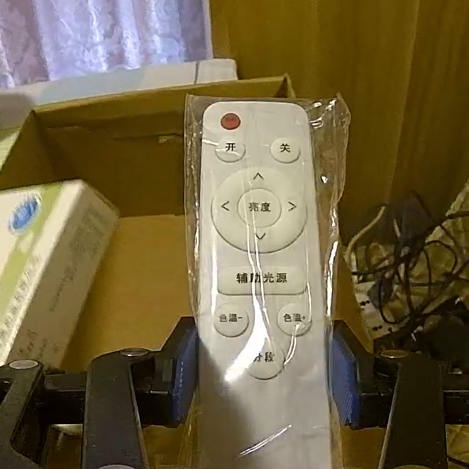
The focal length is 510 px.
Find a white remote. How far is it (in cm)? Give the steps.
Pixel: (262, 385)
Endpoints: (197, 287), (323, 284)
Size in pixels = √((323 - 197)² + (287 - 284)²) = 126 px
Actual size ≈ 3.4 cm
Depth = focal length × actual size / size in pixels = 510 × 3.4 / 126 = 13.8 cm
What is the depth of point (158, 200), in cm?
44.8
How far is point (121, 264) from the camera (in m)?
0.420
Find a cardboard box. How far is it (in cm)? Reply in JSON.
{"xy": [17, 287], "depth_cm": 16.3}
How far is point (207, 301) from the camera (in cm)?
13.6
